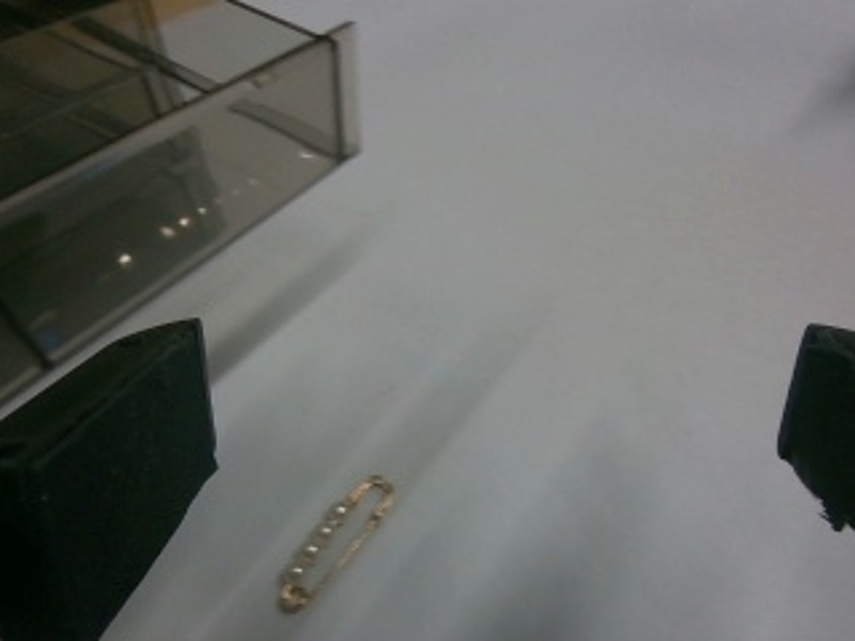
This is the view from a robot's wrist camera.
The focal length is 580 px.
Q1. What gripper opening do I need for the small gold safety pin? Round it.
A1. 1 centimeter

